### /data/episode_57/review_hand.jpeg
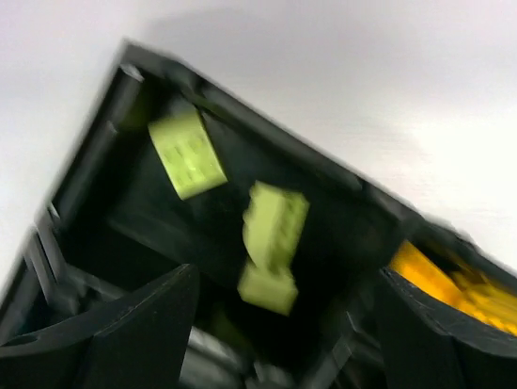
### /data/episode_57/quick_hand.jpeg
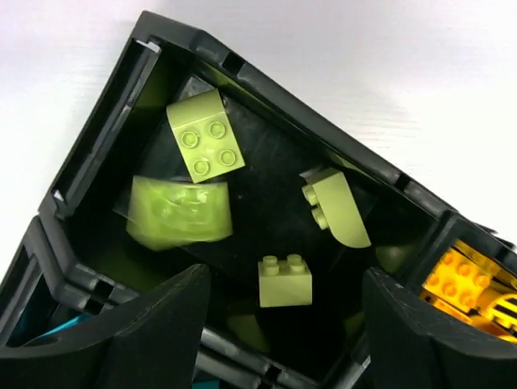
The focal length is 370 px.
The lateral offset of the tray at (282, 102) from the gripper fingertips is 1 mm left.
